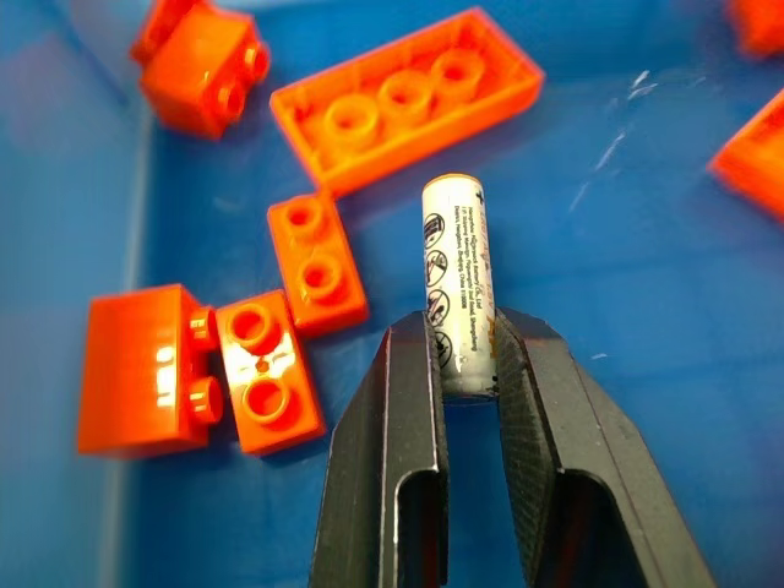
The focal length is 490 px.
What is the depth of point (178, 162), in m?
0.141
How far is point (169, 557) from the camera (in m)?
0.102
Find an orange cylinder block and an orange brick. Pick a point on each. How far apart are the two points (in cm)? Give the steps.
Orange cylinder block: pixel (151, 397), depth ≈ 9.8 cm
Orange brick: pixel (327, 300), depth ≈ 11.0 cm
Difference in the image plane ≈ 4.0 cm
Depth difference = 11.0 − 9.8 = 1.2 cm
Total distance = √(difference in the image plane² + depth difference²) = √(4.0² + 1.2²) = 4.2 cm
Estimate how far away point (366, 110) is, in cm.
12.6
